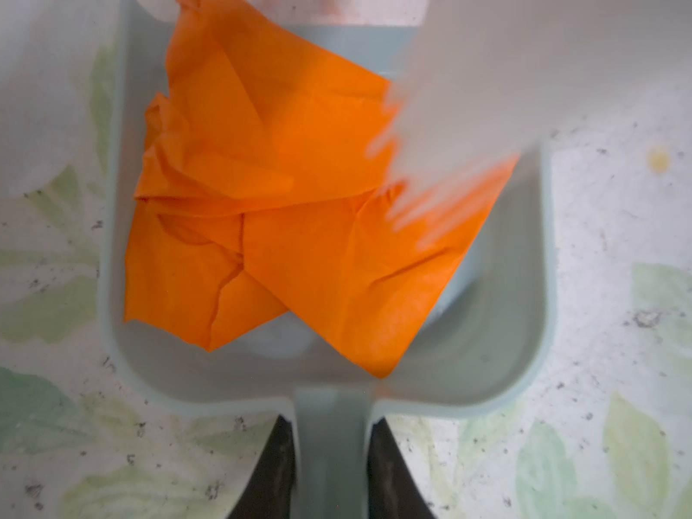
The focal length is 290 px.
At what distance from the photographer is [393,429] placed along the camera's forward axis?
10.9 centimetres

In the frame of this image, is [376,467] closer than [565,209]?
Yes

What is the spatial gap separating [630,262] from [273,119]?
5.13 inches

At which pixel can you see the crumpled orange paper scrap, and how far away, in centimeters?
[285,202], 7.9 centimeters

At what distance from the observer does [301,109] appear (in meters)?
0.085

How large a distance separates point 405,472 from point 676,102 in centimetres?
14.3

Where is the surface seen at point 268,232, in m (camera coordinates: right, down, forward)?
(-0.022, -0.007, 0.081)

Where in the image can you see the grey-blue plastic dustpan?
[487,359]

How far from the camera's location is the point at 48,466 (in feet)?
0.343

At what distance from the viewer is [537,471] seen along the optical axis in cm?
11.4

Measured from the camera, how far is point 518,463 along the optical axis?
11.3 centimetres

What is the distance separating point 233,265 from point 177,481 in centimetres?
8.5

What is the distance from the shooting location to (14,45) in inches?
3.64

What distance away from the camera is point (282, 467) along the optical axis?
7.2 centimetres

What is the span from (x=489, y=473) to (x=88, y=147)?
18.1 centimetres

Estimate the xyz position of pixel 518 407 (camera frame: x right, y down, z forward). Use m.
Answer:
(0.062, 0.050, 0.111)

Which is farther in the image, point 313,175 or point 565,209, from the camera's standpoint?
point 565,209

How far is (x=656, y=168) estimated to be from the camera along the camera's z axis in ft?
0.351

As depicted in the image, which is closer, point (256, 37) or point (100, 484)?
point (256, 37)
